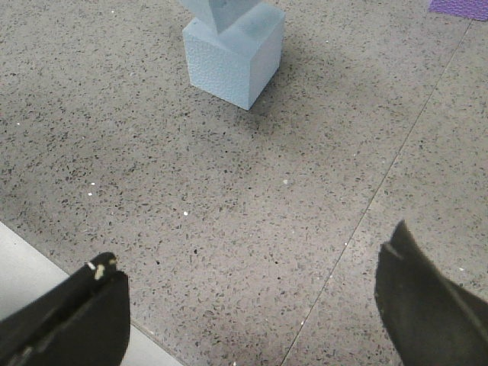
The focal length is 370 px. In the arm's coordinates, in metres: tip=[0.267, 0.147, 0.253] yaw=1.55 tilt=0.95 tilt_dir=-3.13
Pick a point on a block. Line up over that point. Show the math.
Block: pixel (232, 64)
Going straight down, the gripper lands at: (261, 347)
Error right in the image: about -0.010 m
Error up in the image: about 0.187 m
Image right, in the arm's axes = (cos(yaw), sin(yaw)) = (cos(1.55), sin(1.55)) = (0.021, 1.000)
Image up, in the arm's axes = (-sin(yaw), cos(yaw)) = (-1.000, 0.021)
Move = error right * image right + error up * image up = -0.010 * (0.021, 1.000) + 0.187 * (-1.000, 0.021) = (-0.187, -0.006) m
New position = tip + move = (0.267, 0.147) + (-0.187, -0.006) = (0.080, 0.141) m
Distance to move = sqrt((-0.187)^2 + (-0.006)^2) = 0.187 m
Lined up already (within 0.02 m)? 0.187 >= 0.02, so no
